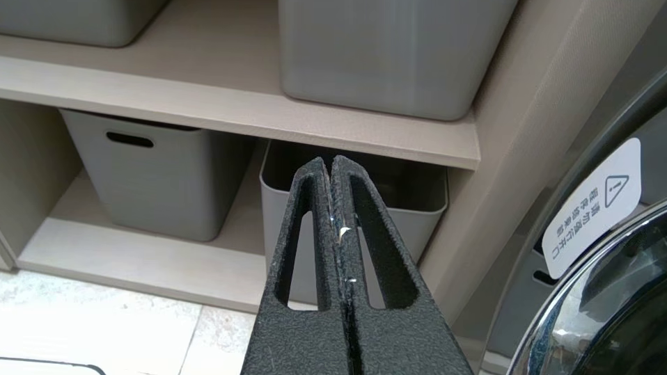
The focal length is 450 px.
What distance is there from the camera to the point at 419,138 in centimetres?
54.2

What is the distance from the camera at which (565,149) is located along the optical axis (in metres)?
0.442

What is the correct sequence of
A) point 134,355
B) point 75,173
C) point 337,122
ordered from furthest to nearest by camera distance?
point 75,173 → point 134,355 → point 337,122

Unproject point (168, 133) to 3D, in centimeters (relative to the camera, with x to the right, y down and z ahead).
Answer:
(-25.3, -8.2, 66.5)

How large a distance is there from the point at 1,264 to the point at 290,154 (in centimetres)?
58.8

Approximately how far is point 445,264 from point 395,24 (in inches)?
12.55

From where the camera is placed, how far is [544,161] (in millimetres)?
456

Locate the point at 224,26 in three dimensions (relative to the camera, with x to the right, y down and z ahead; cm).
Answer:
(-16.6, -24.4, 66.3)

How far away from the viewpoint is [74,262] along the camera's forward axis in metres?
0.806

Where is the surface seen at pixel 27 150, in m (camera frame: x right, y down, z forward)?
(-0.555, -0.067, 0.760)

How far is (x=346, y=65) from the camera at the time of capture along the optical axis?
51.1 cm

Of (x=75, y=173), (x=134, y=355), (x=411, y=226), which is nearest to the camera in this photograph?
(x=411, y=226)

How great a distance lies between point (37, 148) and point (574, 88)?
85.0cm

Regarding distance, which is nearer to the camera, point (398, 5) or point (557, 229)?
point (557, 229)

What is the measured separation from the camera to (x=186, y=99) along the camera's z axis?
1.779 feet

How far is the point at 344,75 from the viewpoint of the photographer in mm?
521

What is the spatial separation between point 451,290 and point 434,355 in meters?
0.603

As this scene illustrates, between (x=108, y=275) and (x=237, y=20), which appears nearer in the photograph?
(x=237, y=20)

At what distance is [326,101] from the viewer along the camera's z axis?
553 mm

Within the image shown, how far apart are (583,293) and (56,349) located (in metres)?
0.799

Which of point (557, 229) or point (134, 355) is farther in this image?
point (134, 355)

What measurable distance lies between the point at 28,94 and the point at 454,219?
560mm

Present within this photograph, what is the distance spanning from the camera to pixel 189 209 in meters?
0.800
